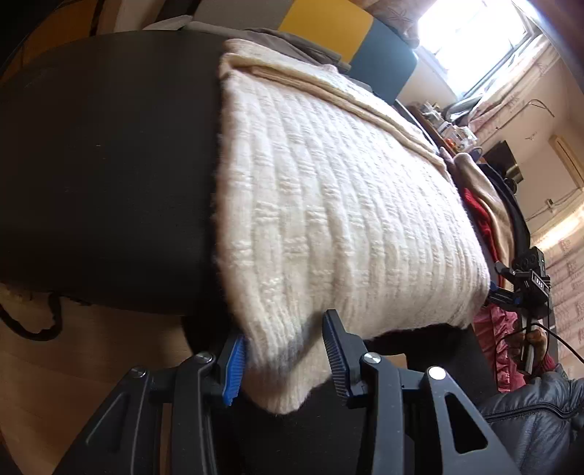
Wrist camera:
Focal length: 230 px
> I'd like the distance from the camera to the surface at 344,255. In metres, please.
0.122m
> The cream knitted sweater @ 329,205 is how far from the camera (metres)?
0.128m
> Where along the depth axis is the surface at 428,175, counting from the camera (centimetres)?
26.2cm
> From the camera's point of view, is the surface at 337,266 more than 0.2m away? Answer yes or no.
no
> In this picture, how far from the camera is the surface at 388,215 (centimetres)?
15.4cm
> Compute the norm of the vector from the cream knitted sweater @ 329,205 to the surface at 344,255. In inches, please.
1.2in
